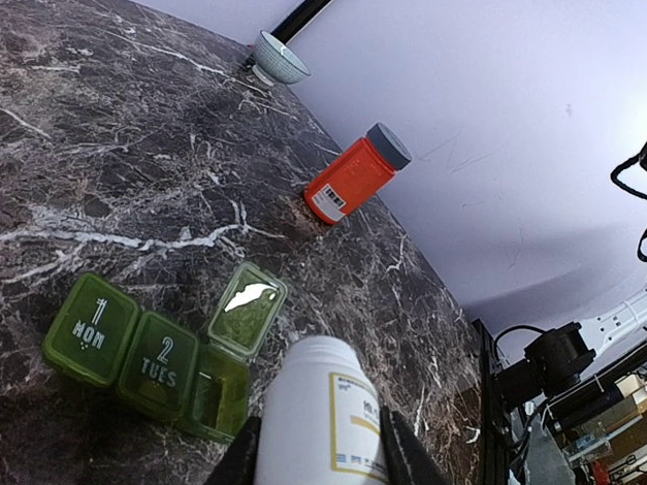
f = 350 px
<question>farther from camera: pixel x=400, y=390 or pixel x=115, y=295?</question>
<answer>Pixel x=400, y=390</answer>
<question>How much more distant than pixel x=39, y=185 is pixel x=114, y=172? Round it.</question>
<answer>Roughly 5 cm</answer>
<question>What's the distance from my viewpoint to pixel x=174, y=8? Round it.</question>
<answer>Roughly 44 cm</answer>
<question>Depth estimate for pixel x=595, y=333, please. Round it.</question>
<answer>Roughly 38 cm</answer>
